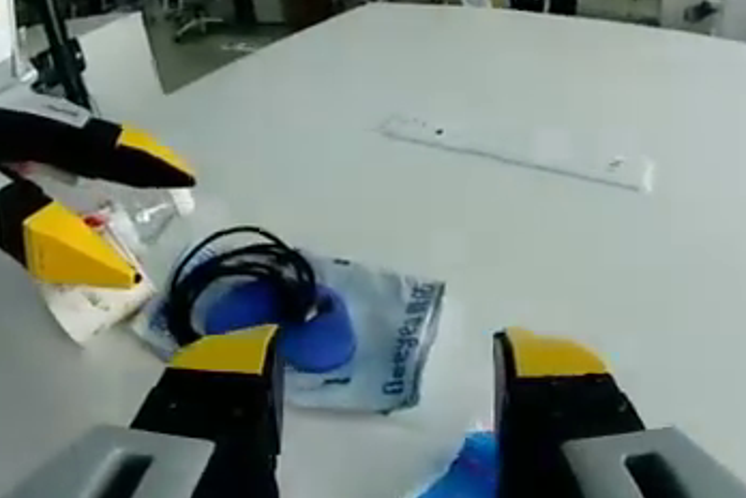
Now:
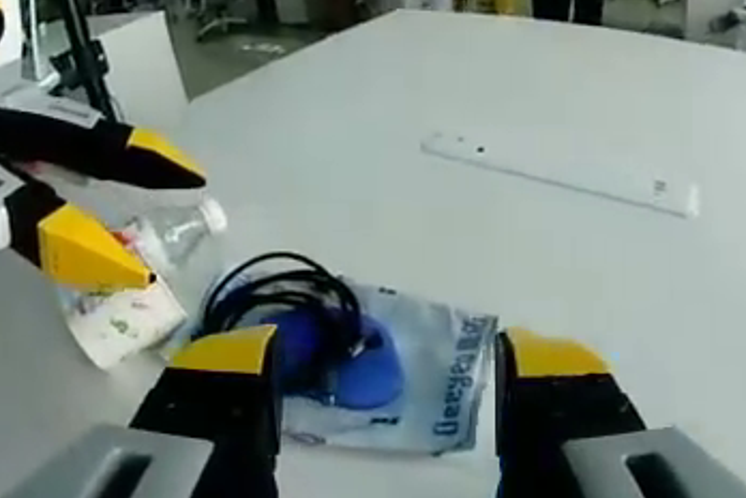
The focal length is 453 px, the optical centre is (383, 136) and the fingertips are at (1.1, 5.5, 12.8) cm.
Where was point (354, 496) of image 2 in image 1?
[307, 454]
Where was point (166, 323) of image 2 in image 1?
[135, 297]
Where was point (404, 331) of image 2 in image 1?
[356, 298]
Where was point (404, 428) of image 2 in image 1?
[354, 387]
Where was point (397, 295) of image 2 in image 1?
[351, 265]
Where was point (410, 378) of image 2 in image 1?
[361, 341]
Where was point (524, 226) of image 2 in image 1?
[479, 201]
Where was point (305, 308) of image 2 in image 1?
[266, 279]
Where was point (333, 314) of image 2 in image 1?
[290, 284]
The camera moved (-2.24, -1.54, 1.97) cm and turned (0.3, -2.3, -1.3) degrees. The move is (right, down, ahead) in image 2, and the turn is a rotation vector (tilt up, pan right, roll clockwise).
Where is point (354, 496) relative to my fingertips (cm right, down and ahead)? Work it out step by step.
Match in image 1: (307, 454)
Lens distortion: too large to triangulate
Depth ≈ 18.5 cm
Right of the camera ≈ -1.5 cm
Down from the camera ≈ 19.3 cm
Offset = (right, down, depth) - fingertips = (-1.5, 19.3, 18.5) - (1.1, 5.5, 12.8) = (-2.6, 13.8, 5.7) cm
Between the fingers? no
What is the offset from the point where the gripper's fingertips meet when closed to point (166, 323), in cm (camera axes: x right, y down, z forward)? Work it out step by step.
Match in image 1: (135, 297)
Lens distortion: too large to triangulate
Depth ≈ 27.2 cm
Right of the camera ≈ -15.2 cm
Down from the camera ≈ 13.1 cm
Offset = (right, down, depth) - fingertips = (-15.2, 13.1, 27.2) - (1.1, 5.5, 12.8) = (-16.3, 7.6, 14.4) cm
Between the fingers? no
